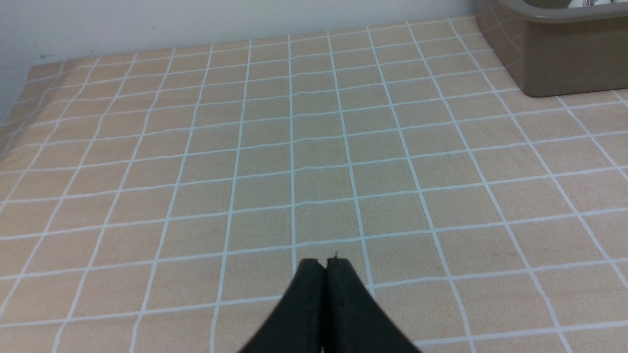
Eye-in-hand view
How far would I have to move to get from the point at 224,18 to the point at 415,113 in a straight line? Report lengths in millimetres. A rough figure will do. 291mm
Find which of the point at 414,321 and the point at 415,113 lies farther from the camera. the point at 415,113
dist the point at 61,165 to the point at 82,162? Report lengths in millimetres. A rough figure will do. 19mm
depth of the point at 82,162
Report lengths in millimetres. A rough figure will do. 401mm
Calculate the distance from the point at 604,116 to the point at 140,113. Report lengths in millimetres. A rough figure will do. 428mm
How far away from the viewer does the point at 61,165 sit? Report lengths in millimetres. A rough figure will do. 400mm
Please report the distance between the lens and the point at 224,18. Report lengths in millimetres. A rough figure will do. 555mm
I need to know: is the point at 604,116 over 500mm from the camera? no
